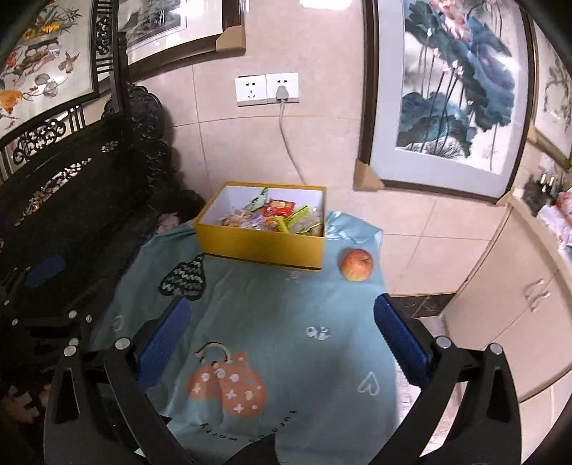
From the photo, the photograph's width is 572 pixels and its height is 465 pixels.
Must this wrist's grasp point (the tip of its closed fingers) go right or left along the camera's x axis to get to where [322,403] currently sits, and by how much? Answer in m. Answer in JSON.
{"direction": "right", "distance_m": 0.067}

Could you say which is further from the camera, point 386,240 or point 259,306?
point 386,240

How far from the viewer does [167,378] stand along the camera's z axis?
0.322m

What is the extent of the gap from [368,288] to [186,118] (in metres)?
0.707

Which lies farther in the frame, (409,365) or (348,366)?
(348,366)

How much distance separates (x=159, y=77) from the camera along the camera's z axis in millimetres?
467

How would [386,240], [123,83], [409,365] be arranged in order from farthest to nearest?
1. [386,240]
2. [123,83]
3. [409,365]

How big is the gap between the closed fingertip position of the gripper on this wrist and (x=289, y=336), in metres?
0.339

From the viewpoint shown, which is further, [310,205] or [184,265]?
[310,205]

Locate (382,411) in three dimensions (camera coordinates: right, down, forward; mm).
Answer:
(179, 321, 271)

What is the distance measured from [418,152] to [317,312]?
1.721 ft

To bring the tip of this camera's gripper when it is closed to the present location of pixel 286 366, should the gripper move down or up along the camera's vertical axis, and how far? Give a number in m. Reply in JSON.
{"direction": "down", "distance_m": 0.218}

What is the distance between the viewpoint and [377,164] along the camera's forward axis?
56.8 cm

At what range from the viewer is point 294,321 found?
0.447m

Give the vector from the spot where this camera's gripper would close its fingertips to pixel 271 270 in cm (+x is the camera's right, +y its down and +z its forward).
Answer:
(-3.2, 5.8, 42.6)

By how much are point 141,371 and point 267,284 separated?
1.544 feet

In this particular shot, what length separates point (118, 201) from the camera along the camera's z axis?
0.513 m

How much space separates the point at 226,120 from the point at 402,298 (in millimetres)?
1149

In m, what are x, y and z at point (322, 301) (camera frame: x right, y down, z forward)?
(0.088, 0.155, 0.481)

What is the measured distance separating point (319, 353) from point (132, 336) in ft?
1.409

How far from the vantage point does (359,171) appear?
59.0cm

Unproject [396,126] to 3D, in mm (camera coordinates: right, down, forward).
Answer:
(304, -291, 488)

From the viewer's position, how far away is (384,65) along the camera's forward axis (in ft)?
1.250

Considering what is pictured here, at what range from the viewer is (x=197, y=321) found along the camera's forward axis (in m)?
0.440

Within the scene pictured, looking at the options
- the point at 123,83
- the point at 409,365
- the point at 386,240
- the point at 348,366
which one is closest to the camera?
the point at 409,365

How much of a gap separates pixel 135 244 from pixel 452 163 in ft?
3.321

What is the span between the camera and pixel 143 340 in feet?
0.229
